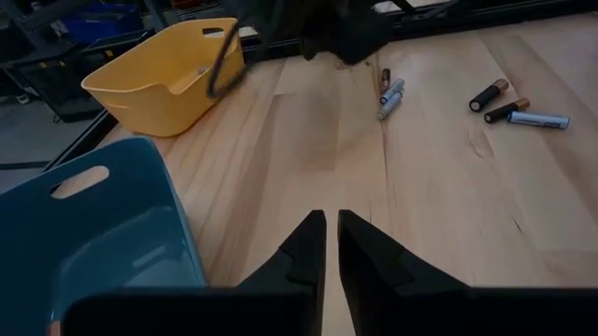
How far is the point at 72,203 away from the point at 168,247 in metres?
0.095

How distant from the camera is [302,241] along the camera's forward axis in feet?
0.255

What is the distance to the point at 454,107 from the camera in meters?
0.315

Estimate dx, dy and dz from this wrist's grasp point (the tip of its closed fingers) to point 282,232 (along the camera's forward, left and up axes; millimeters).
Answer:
(141, 25, -32)

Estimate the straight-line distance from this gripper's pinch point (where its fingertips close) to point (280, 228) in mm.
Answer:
150

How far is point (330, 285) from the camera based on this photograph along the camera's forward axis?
0.690 feet

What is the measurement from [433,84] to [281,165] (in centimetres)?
20.4

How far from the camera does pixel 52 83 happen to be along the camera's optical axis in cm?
232.2

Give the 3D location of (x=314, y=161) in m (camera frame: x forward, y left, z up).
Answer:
(0.303, -0.013, 0.009)

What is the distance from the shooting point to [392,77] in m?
0.382

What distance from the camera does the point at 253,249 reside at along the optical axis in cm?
24.5

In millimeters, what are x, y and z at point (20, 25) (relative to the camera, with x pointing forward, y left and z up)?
(2526, 2360, 1222)

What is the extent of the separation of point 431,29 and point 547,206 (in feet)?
1.056

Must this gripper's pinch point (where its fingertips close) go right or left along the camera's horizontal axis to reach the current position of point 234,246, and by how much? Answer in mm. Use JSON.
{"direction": "left", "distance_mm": 66}

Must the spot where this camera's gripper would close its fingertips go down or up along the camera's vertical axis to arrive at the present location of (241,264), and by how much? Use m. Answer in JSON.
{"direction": "down", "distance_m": 0.054}

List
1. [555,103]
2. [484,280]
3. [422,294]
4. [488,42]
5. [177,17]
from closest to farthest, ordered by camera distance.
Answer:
[422,294], [484,280], [555,103], [488,42], [177,17]

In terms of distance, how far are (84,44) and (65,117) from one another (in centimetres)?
62.7

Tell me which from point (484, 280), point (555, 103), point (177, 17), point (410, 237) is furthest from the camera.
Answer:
point (177, 17)

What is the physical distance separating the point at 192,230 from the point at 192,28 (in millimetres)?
362

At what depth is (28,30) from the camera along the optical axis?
2560 mm

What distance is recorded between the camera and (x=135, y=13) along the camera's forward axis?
2.803m

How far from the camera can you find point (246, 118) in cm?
38.9

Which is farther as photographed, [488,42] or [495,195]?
[488,42]

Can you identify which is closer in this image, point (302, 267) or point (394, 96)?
point (302, 267)

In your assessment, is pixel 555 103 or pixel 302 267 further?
pixel 555 103

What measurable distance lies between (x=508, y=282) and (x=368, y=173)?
0.432 ft

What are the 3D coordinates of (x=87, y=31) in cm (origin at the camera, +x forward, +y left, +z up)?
(264.6, 188.8, 123.6)
